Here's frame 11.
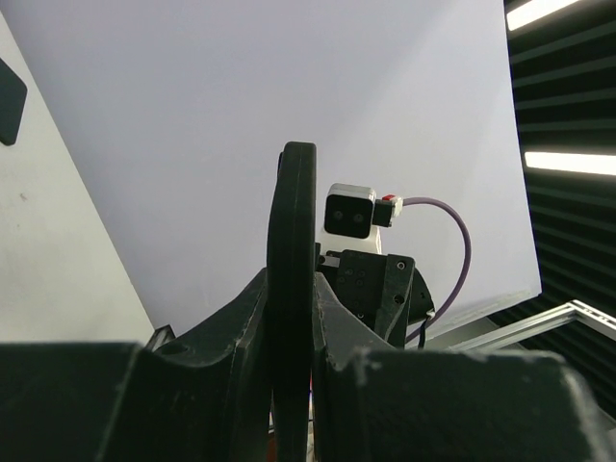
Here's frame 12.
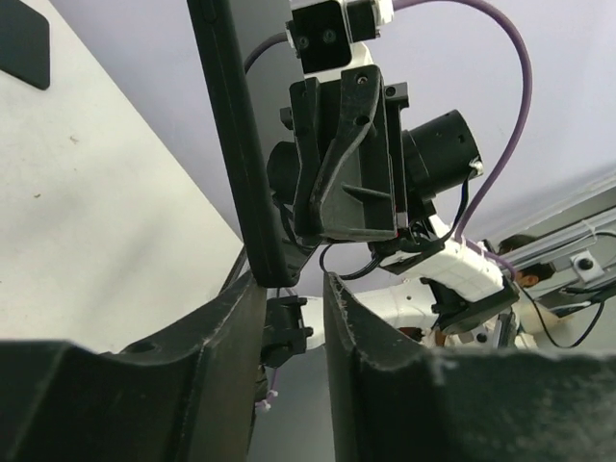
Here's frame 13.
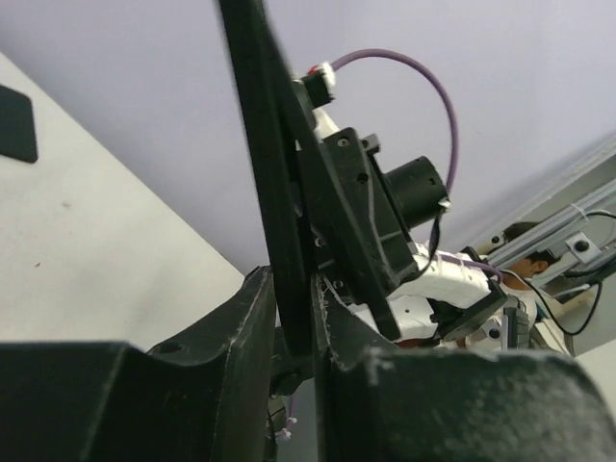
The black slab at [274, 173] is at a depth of 0.12 m.
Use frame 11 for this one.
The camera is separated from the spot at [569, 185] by 2.32 m.
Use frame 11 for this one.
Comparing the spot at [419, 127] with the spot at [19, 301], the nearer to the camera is the spot at [19, 301].
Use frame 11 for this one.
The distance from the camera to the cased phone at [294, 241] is 0.09 m.
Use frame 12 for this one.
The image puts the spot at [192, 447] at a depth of 0.07 m.
